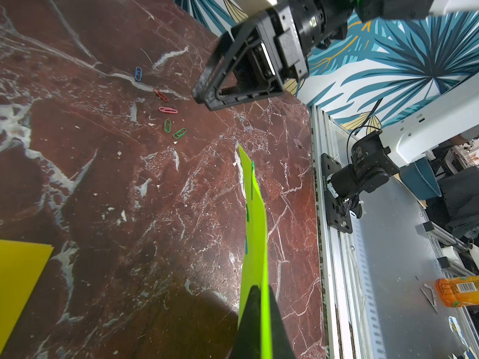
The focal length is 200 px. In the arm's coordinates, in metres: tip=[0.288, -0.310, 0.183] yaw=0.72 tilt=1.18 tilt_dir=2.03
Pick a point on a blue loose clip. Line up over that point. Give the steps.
Blue loose clip: pixel (138, 74)
Spot straight below the gripper: (173, 316)
Offset right in the image ≈ -0.133 m
Offset up in the image ≈ 0.307 m
Image right, in the arm's axes = (cos(yaw), sin(yaw)) = (cos(0.72), sin(0.72)) = (0.752, 0.659)
Image up, in the arm's axes = (-sin(yaw), cos(yaw)) = (-0.659, 0.752)
Move = offset right × image right + offset up × image up = -0.133 × (0.752, 0.659) + 0.307 × (-0.659, 0.752) = (-0.302, 0.143) m
New position = tip + move = (0.288, -0.310) + (-0.302, 0.143) = (-0.014, -0.167) m
Length of the move = √((-0.302)² + 0.143²) = 0.334 m
Lined up before the move (within 0.02 m)? 0.334 ≥ 0.02, so no
